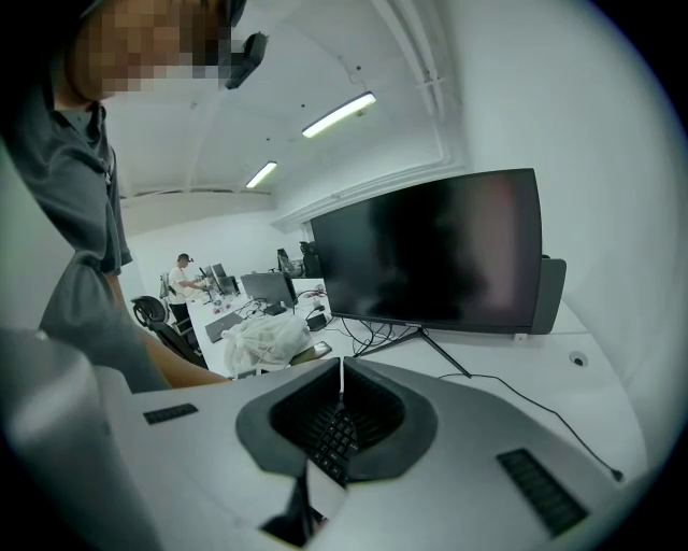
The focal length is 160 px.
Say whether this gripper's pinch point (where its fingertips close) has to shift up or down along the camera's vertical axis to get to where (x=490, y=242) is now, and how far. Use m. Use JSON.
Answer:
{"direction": "up", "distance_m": 0.127}

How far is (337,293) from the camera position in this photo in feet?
1.837

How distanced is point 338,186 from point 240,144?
2058 mm

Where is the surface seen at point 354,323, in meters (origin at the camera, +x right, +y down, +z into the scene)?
(0.045, 0.202, 0.705)

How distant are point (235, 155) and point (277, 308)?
3.327 m

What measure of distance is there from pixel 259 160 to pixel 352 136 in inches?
78.11

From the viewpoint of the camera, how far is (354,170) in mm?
2843

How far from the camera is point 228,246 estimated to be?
11.021 ft

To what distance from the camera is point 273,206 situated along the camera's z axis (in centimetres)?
424.2

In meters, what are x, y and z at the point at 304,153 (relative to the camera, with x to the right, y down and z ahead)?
(-0.839, -2.667, 2.944)

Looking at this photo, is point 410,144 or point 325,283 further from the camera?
point 410,144

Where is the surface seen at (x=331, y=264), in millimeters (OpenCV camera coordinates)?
(-41, -45, 532)

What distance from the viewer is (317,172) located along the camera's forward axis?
3.245 meters

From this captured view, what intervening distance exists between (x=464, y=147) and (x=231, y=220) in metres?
5.003

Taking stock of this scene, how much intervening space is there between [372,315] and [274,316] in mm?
375

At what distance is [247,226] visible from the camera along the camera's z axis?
12.161 feet

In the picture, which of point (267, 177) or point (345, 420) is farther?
point (267, 177)

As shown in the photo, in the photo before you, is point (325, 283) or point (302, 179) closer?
point (325, 283)

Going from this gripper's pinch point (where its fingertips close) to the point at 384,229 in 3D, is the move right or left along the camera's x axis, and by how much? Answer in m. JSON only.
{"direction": "right", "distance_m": 0.110}

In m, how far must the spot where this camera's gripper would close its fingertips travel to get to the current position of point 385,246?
0.352

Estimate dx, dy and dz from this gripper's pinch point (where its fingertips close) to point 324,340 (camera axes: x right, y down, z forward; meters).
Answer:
(-0.074, 0.203, 0.530)

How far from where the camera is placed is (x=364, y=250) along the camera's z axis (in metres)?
0.448

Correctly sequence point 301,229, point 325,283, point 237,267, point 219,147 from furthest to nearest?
point 301,229 → point 237,267 → point 219,147 → point 325,283

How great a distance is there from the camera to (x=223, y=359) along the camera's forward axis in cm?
59.3

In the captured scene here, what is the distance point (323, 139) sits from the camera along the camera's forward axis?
2.601 meters

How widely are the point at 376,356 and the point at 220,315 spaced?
1291 mm

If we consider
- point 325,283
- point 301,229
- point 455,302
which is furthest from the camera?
point 301,229
